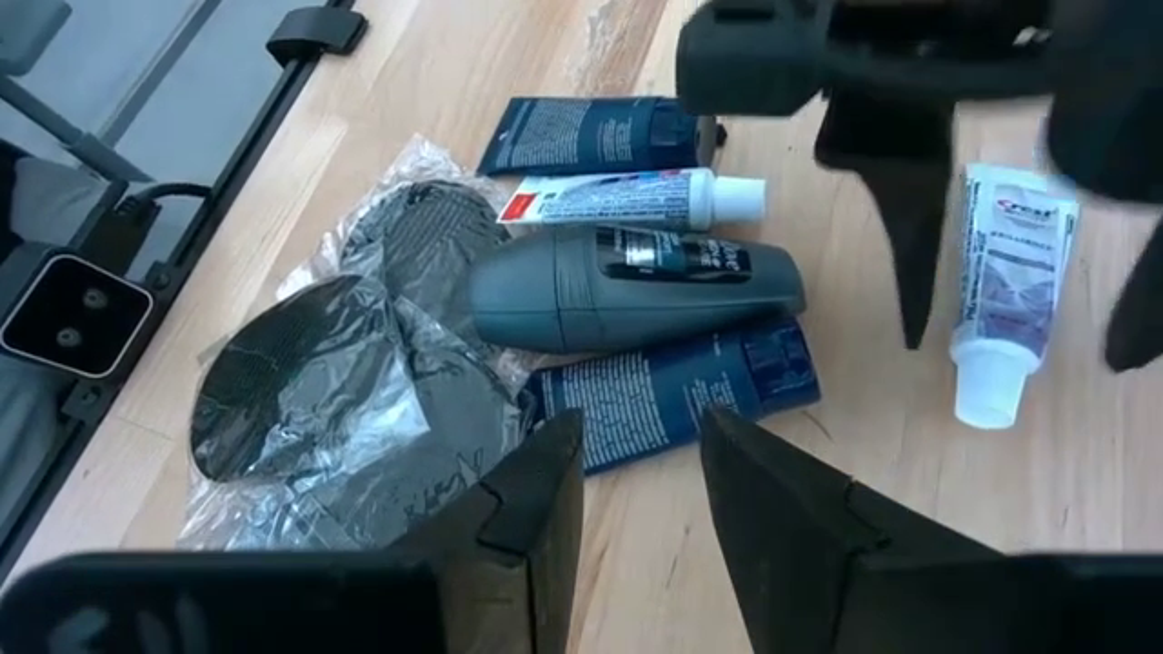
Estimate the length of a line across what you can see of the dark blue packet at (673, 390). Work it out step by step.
True span: about 3.3 cm
Endpoints: (663, 344), (686, 444)
Span in the image = sqrt((686 - 663)^2 + (444 - 344)^2) = 103 px
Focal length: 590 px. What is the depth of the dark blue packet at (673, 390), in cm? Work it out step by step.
Depth = focal length * true span / span in the image = 590 * 3.3 / 103 = 18.9 cm
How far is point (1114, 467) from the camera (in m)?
0.169
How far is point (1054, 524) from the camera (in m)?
0.166
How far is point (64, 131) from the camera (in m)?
0.781
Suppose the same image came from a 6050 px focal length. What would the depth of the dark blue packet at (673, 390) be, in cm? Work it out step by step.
Depth = focal length * true span / span in the image = 6050 * 3.3 / 103 = 193.8 cm
